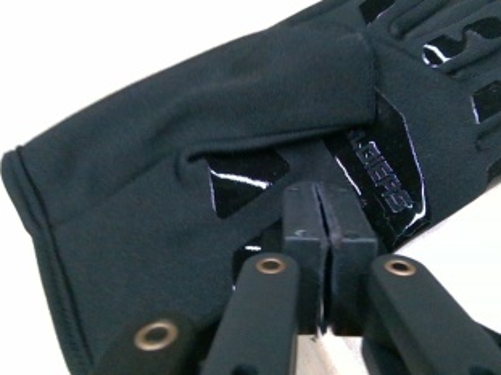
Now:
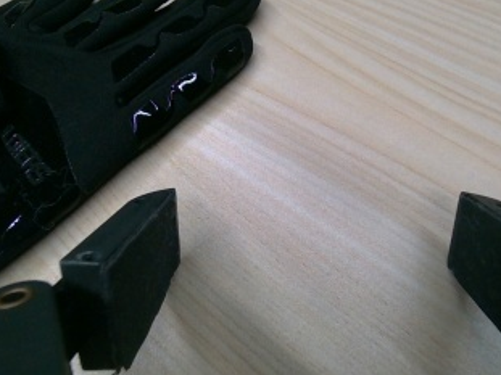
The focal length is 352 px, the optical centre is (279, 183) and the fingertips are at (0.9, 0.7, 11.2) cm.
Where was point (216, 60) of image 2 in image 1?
out of view
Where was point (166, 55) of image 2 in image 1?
out of view
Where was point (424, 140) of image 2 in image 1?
out of view
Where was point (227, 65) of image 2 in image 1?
out of view
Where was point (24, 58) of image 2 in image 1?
[388, 65]
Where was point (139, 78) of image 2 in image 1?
[499, 121]
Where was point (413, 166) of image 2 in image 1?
out of view
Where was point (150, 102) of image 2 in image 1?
out of view
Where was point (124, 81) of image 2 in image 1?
[486, 123]
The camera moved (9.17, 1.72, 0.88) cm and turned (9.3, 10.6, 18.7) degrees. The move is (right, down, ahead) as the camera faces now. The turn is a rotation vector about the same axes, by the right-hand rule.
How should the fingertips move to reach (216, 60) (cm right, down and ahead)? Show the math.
Match in image 1: out of view, so can't triangulate
Depth ~ 13.0 cm
Right of the camera = (x - centre x) * depth / focal length = (216 - 279) * 13.0 / 352 = -2.3 cm
Down from the camera = (y - centre y) * depth / focal length = (60 - 183) * 13.0 / 352 = -4.5 cm
Offset = (right, down, depth) - fingertips = (-2.3, -4.5, 13.0) - (0.9, 0.7, 11.2) = (-3.2, -5.2, 1.8) cm
If I closed now, would that point be between the fingertips? no
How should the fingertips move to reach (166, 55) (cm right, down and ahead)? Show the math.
Match in image 1: out of view, so can't triangulate
Depth ~ 12.6 cm
Right of the camera = (x - centre x) * depth / focal length = (166 - 279) * 12.6 / 352 = -4.0 cm
Down from the camera = (y - centre y) * depth / focal length = (55 - 183) * 12.6 / 352 = -4.6 cm
Offset = (right, down, depth) - fingertips = (-4.0, -4.6, 12.6) - (0.9, 0.7, 11.2) = (-4.9, -5.3, 1.4) cm
If I closed now, would that point be between the fingertips? no
